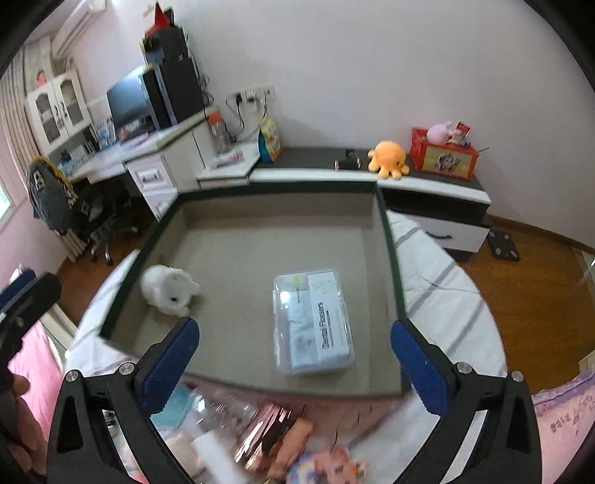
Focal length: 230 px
(1) The surface at x=456, y=126 — depth?
Solution: 0.844 metres.
(2) The surface at x=199, y=201 is how far from the camera?
Solution: 0.306 metres.
(3) How far apart, point to point, are the surface at x=153, y=91 and the surface at x=199, y=201?
Solution: 1.007 metres.
(4) distance camera the surface at x=280, y=251
Solution: 0.271 metres.
